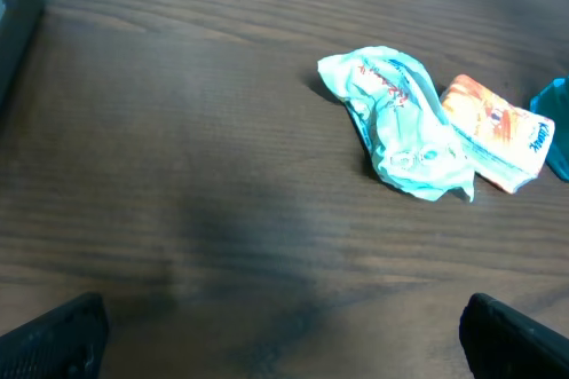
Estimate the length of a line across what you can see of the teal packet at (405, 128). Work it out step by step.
True span ≈ 10.2 cm
Edge pixels: (359, 49), (443, 193)
Apparent span = √((443 - 359)² + (193 - 49)²) = 167 px
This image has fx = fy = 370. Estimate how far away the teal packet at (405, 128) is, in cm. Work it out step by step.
Depth = focal length · true span / apparent span = 370 · 10.2 / 167 = 22.6 cm
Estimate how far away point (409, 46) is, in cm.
30.5
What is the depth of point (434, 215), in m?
0.23
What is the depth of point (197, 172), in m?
0.21
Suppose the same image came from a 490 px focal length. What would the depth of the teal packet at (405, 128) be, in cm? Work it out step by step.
Depth = focal length · true span / apparent span = 490 · 10.2 / 167 = 29.9 cm
